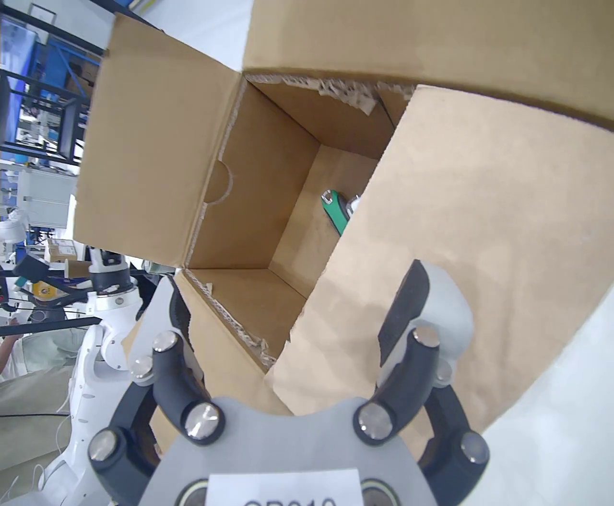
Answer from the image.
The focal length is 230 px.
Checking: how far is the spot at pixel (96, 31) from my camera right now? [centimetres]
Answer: 264.8
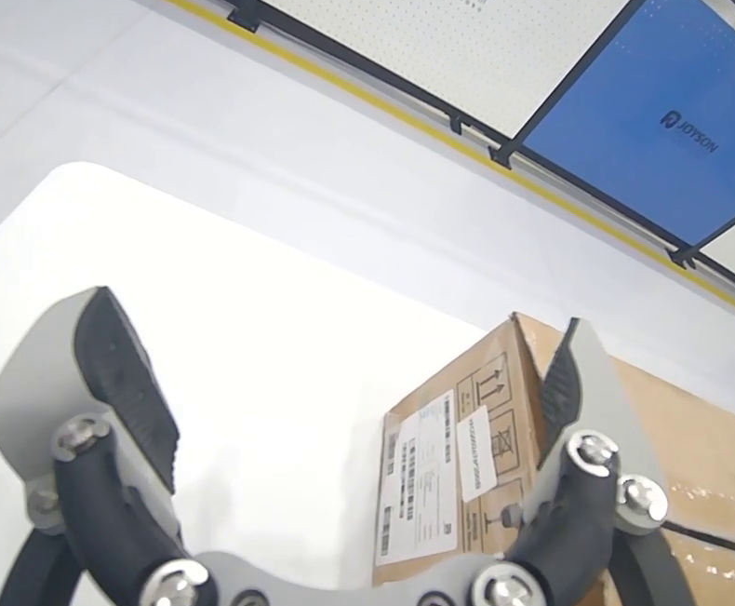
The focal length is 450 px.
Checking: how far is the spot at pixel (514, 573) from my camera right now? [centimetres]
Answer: 6.2
